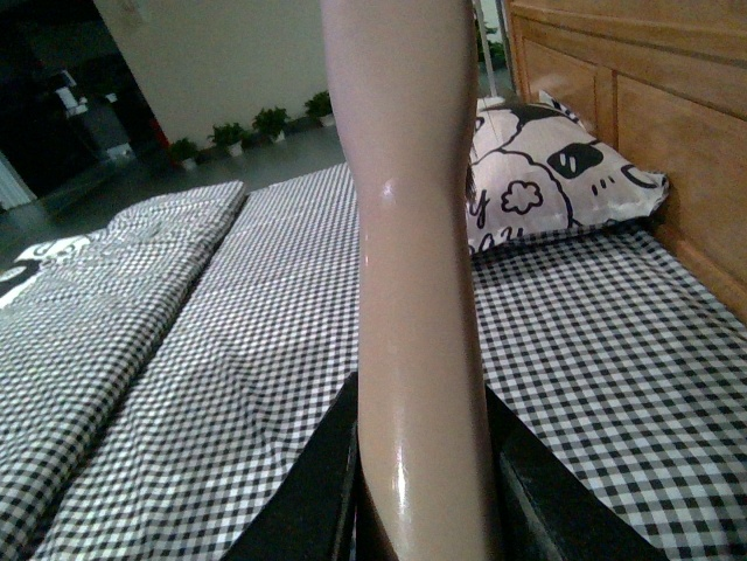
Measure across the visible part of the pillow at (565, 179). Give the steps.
Real size: about 30.4 cm
Endpoints: (473, 178), (667, 182)
Apparent size = sqrt((667 - 473)^2 + (182 - 178)^2) = 194 px
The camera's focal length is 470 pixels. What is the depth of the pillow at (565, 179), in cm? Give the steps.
Distance = focal length * real size / apparent size = 470 * 30.4 / 194 = 73.6 cm
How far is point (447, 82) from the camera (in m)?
0.103
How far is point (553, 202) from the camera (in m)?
0.785
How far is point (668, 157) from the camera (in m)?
0.691
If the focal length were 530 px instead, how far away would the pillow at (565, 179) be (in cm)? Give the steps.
Distance = focal length * real size / apparent size = 530 * 30.4 / 194 = 83.1 cm
